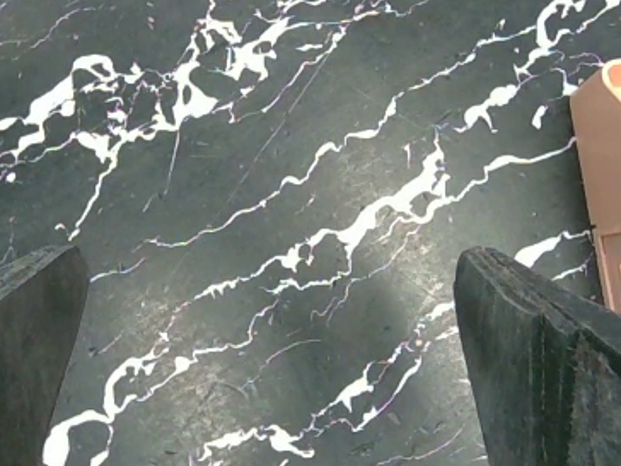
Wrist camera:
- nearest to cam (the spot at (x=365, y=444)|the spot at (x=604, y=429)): the spot at (x=604, y=429)
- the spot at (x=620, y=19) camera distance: 12 in
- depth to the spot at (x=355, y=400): 12 in
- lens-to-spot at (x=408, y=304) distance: 12 in
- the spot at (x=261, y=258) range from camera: 12 in
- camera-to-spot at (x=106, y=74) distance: 13 in
